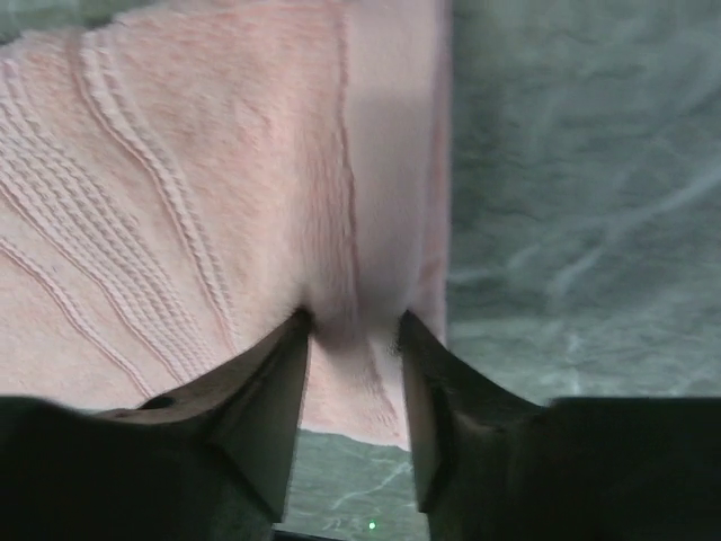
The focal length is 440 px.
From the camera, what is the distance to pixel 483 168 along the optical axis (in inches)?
4.27

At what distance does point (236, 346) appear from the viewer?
0.545 ft

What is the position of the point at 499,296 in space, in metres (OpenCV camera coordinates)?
(0.041, 0.009, 0.139)

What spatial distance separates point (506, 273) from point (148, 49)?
4.29 inches

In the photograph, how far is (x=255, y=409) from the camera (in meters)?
0.08

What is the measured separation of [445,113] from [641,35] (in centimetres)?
3.9

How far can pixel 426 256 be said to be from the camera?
0.13 meters

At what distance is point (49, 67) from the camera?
0.10 m

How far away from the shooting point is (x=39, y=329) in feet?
0.56

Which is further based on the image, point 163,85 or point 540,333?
point 540,333

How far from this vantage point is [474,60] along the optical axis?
0.09m

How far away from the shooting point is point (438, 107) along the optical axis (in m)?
0.10

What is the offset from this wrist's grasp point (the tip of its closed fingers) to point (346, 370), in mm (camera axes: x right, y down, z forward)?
(-3, 17, 7)

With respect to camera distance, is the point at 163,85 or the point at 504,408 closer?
the point at 504,408

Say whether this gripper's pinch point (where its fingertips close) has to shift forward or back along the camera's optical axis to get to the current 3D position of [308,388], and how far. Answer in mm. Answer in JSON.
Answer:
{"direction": "forward", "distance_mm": 22}

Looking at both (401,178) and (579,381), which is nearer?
(401,178)

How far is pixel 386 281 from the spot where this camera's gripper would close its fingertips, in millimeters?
27

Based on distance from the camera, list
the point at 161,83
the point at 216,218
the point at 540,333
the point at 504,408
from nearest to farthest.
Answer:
1. the point at 504,408
2. the point at 161,83
3. the point at 216,218
4. the point at 540,333

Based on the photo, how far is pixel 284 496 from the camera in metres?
0.11

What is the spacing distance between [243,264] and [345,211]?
0.132 feet

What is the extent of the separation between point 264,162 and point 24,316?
12.4 centimetres

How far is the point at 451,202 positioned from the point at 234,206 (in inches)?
2.34

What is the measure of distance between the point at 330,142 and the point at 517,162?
45 millimetres

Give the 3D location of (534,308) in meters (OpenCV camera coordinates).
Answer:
(0.052, 0.013, 0.140)

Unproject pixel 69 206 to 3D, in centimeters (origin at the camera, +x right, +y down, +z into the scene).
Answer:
(-8.9, -1.8, 13.0)

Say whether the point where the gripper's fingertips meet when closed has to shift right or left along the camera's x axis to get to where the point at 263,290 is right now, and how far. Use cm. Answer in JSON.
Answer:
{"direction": "left", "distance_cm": 2.9}

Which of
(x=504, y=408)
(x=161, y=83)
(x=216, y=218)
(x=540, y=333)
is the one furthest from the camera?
(x=540, y=333)
